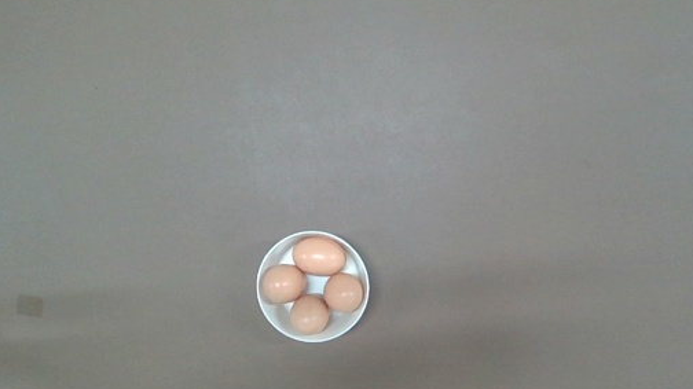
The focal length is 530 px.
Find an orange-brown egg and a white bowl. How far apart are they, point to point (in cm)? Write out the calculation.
Orange-brown egg: pixel (310, 315), depth ≈ 56.2 cm
White bowl: pixel (343, 322), depth ≈ 57.7 cm
Difference across the image ≈ 3.5 cm
Depth difference = 57.7 - 56.2 = 1.5 cm
Straight-line distance = sqrt(difference across the image^2 + depth difference^2) = sqrt(3.5^2 + 1.5^2) = 3.8 cm
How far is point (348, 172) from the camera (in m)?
0.597
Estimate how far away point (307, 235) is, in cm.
57.6
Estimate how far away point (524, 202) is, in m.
0.598
